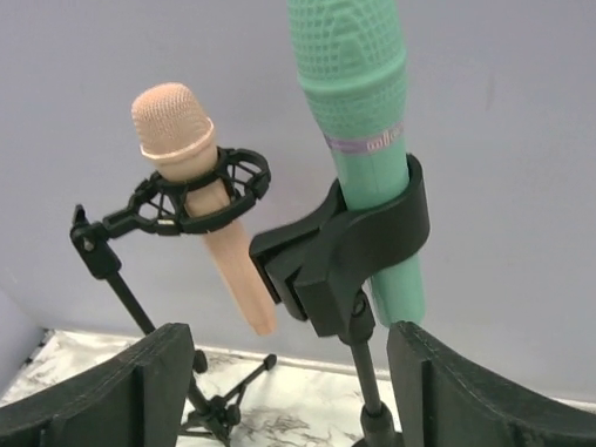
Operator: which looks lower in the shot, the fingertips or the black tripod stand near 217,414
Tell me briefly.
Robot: The black tripod stand near 217,414 is lower in the shot.
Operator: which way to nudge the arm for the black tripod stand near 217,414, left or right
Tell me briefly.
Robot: Left, that's it.
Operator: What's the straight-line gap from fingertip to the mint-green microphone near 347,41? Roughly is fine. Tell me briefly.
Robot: 11 cm, roughly.
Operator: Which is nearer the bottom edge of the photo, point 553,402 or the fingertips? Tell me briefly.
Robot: Point 553,402 is nearer the bottom of the photo than the fingertips.
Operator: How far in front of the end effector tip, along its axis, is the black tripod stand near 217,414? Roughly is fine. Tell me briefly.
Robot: 11 cm ahead.
